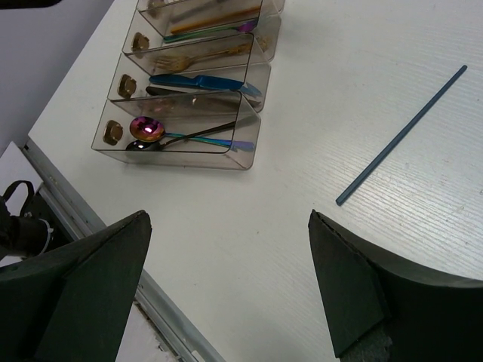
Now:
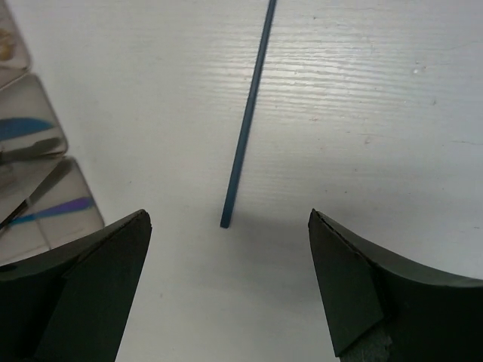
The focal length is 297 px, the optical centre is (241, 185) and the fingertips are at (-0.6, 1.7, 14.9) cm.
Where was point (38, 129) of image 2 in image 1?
[255, 94]
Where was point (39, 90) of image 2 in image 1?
[268, 74]
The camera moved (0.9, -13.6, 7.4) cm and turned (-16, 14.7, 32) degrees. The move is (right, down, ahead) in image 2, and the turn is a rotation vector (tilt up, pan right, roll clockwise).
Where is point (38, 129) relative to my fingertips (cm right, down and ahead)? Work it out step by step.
Same point in image 1: (255, 94)
Lens distortion: small
Corrected for the turn = (255, 94) rotated by (16, -14.7, -32) degrees = (92, 20)
Shift in y = 20 - 129 = -109 px
Pixels from centre = 20 - 185 = -165 px
Depth = (focal length * move down - pixels from centre * move ahead) / shift = (297 * (-13.6) - (-165) * 7.4) / (-109) = (-4039.2 - (-1221)) / (-109) = -2818.2 / (-109) = 25.9 cm
Right of the camera: about -18.0 cm
Down from the camera: about -5.0 cm
From the fingertips = (right, down, depth) - fingertips = (-18.0, -5.0, 25.9) - (-0.6, 1.7, 14.9) = (-17.4, -6.7, 11.0) cm
Would the fingertips close on that exact spot? no
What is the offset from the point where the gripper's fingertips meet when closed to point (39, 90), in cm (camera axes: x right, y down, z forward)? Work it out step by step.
Same point in image 1: (268, 74)
Lens distortion: small
Corrected for the turn = (268, 74) rotated by (16, -14.7, -32) degrees = (90, -11)
Shift in y = -11 - 90 = -101 px
Pixels from centre = -11 - 185 = -196 px
Depth = (focal length * move down - pixels from centre * move ahead) / shift = (297 * (-13.6) - (-196) * 7.4) / (-101) = (-4039.2 - (-1450.4)) / (-101) = -2588.8 / (-101) = 25.6 cm
Right of the camera: about -17.7 cm
Down from the camera: about -8.4 cm
From the fingertips = (right, down, depth) - fingertips = (-17.7, -8.4, 25.6) - (-0.6, 1.7, 14.9) = (-17.1, -10.1, 10.7) cm
Would the fingertips close on that exact spot? no
